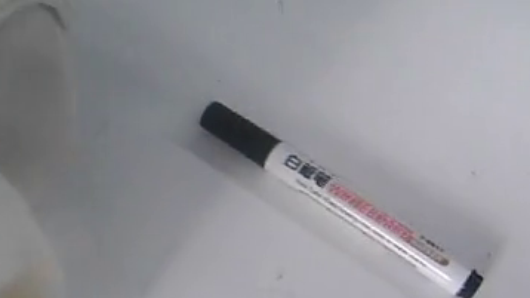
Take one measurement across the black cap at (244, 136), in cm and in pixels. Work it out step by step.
Actual size ≈ 3.5 cm
Edge pixels: (204, 110), (270, 153)
Apparent size = √((270 − 204)² + (153 − 110)²) = 79 px
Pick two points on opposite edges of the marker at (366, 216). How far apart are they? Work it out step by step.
Actual size ≈ 13.9 cm
Edge pixels: (205, 110), (477, 290)
Apparent size = √((477 − 205)² + (290 − 110)²) = 326 px
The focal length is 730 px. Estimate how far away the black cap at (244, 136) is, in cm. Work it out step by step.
Distance from the camera = focal length × actual size ÷ apparent size = 730 × 3.5 ÷ 79 = 32.3 cm
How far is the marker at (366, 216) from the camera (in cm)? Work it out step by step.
Distance from the camera = focal length × actual size ÷ apparent size = 730 × 13.9 ÷ 326 = 31.1 cm
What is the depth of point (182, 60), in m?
0.349
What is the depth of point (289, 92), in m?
0.345
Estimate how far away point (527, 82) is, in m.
0.369
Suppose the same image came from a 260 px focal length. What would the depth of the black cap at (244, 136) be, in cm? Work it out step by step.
Distance from the camera = focal length × actual size ÷ apparent size = 260 × 3.5 ÷ 79 = 11.5 cm
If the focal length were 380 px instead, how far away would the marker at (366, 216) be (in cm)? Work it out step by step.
Distance from the camera = focal length × actual size ÷ apparent size = 380 × 13.9 ÷ 326 = 16.2 cm
